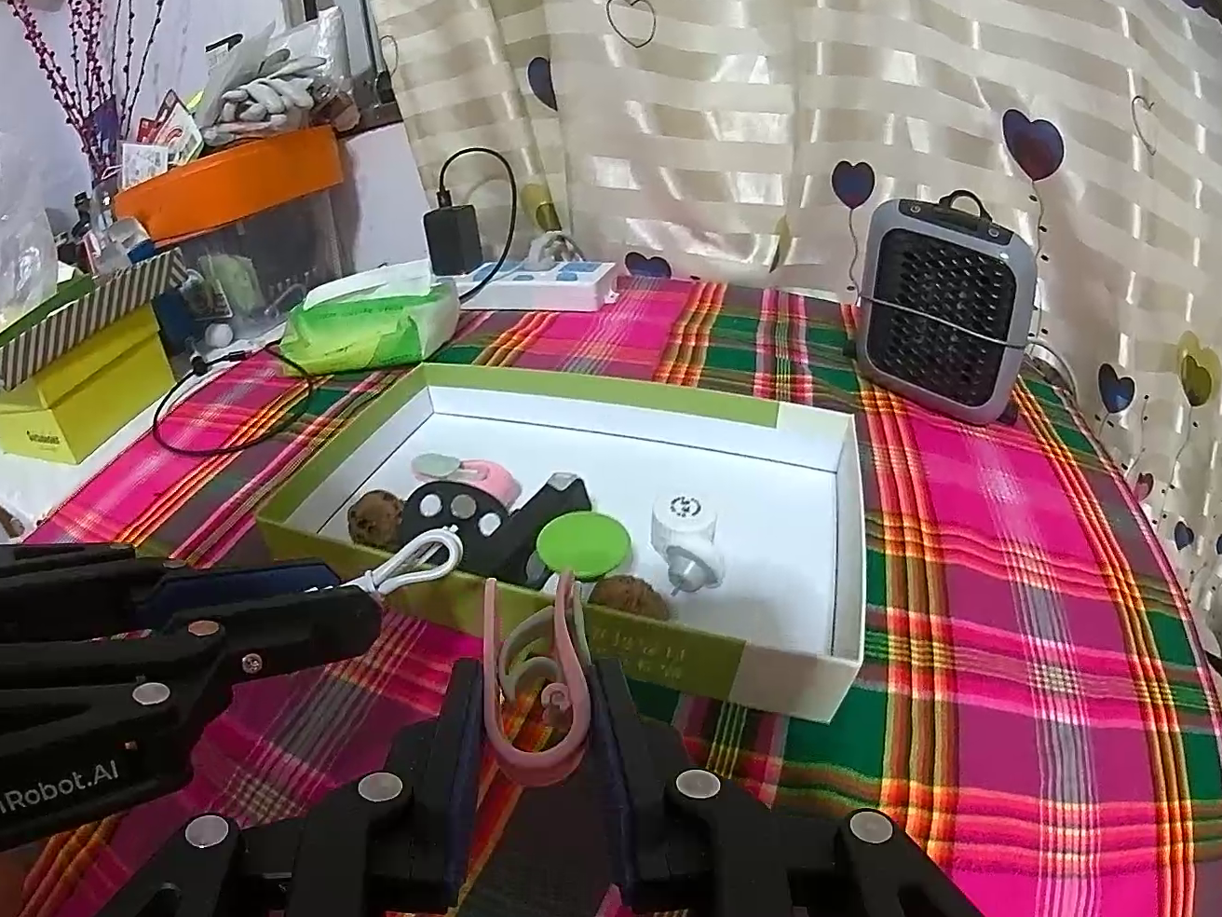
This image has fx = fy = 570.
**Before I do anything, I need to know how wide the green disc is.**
about 33 mm

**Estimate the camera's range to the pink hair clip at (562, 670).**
about 116 mm

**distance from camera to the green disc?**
about 204 mm

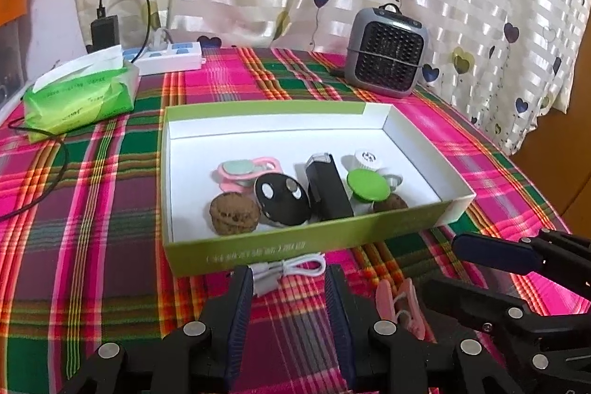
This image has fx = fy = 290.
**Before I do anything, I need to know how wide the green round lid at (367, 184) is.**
about 34 mm

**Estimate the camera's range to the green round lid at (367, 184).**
about 202 mm

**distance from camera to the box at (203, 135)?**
about 259 mm

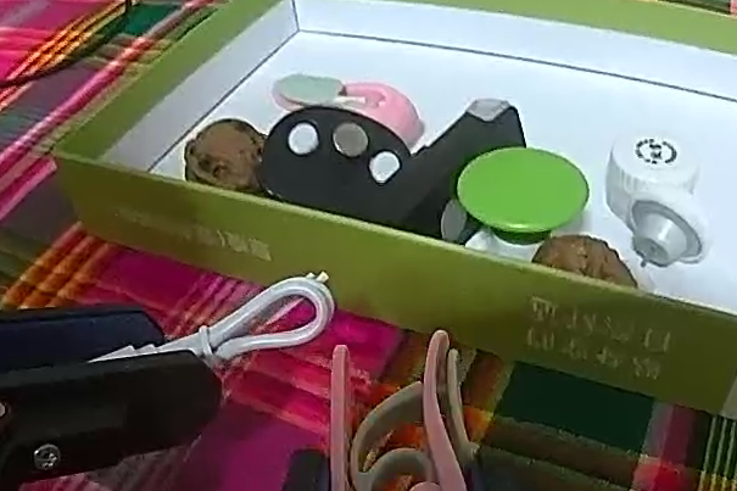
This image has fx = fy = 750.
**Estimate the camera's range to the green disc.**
about 187 mm

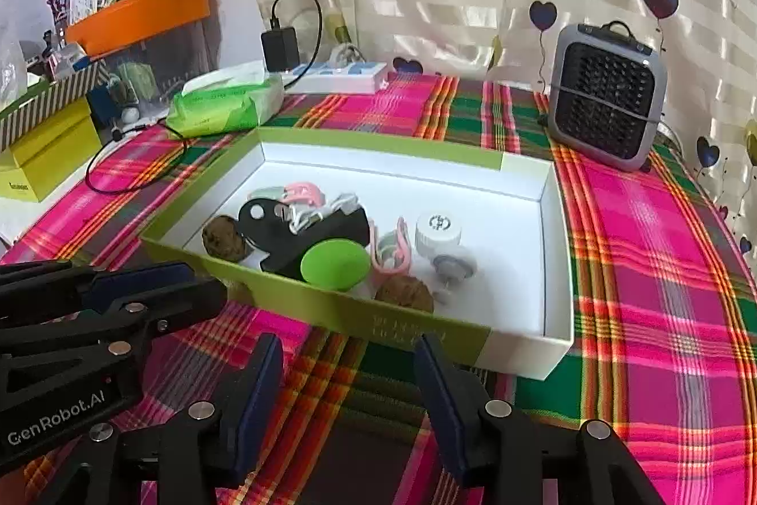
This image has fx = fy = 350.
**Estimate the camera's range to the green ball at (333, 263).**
about 170 mm

